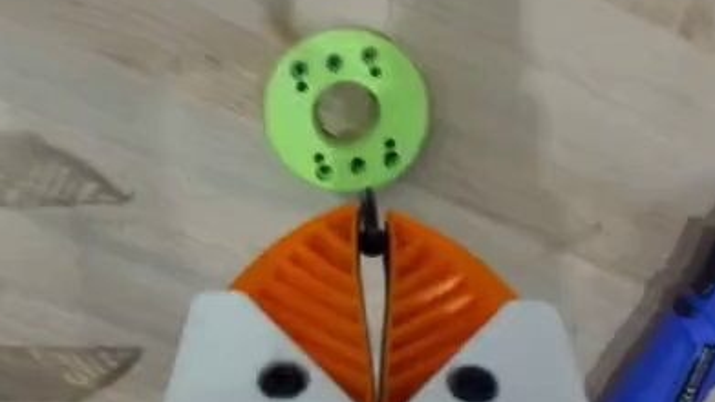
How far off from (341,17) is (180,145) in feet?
0.38

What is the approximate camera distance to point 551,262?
406 mm

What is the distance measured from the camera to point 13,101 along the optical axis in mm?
376

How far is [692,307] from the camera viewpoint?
0.38m

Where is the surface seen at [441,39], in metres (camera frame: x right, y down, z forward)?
(0.045, -0.088, 0.362)

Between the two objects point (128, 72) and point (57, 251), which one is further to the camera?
point (57, 251)

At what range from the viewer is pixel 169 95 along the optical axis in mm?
374

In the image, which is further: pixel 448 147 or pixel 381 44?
pixel 448 147

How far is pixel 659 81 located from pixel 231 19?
9.29 inches

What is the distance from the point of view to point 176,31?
36.2 cm

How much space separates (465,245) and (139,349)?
21.8 cm

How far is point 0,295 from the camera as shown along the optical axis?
41.7 centimetres

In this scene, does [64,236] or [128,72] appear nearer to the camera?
[128,72]

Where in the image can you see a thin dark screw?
(366, 227)

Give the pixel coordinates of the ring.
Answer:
(346, 108)

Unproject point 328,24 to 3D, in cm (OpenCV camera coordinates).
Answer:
(-1.6, -9.5, 36.0)

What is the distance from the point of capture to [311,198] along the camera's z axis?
0.39 m

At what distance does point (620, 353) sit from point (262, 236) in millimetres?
239

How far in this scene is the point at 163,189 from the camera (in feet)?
1.29
